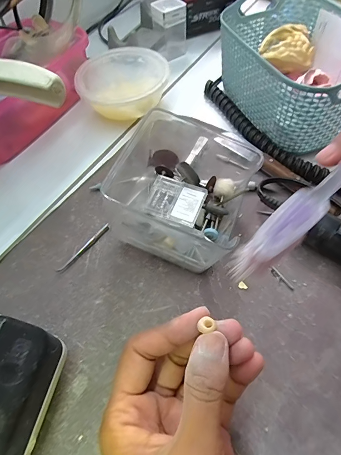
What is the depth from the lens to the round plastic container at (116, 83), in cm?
37.0
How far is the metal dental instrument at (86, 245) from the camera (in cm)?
27.3
